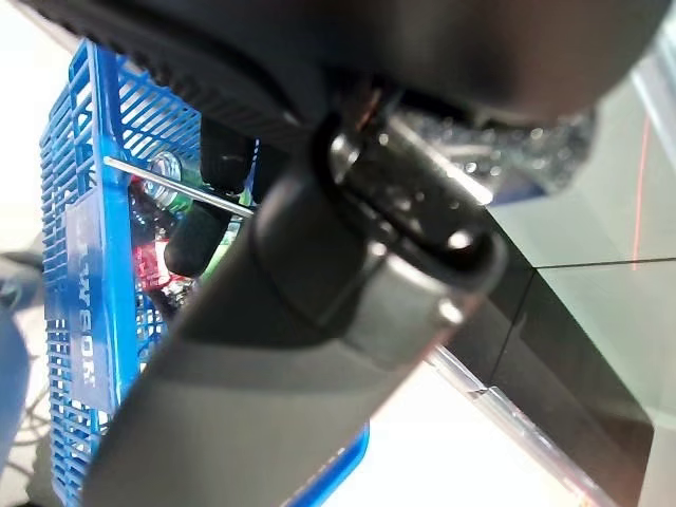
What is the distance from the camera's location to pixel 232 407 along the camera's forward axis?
2.08 inches

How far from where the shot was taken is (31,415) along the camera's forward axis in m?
0.399

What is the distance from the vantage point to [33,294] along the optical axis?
402 mm

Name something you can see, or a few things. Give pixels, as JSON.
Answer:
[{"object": "basket", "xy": [74, 318]}]

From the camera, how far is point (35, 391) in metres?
0.402

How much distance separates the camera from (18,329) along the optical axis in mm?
394
